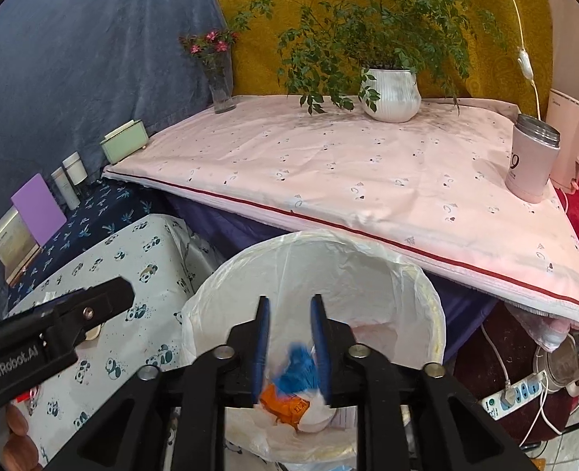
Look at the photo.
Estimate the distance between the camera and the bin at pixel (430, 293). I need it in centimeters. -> 20.7 centimetres
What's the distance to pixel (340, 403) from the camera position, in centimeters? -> 6.3 centimetres
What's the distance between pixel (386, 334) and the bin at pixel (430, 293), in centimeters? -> 12.0 centimetres
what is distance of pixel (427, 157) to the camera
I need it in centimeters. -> 37.6 centimetres
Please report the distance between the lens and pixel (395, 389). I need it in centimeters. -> 5.8 centimetres
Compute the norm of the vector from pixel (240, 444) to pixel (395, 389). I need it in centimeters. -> 15.6 centimetres
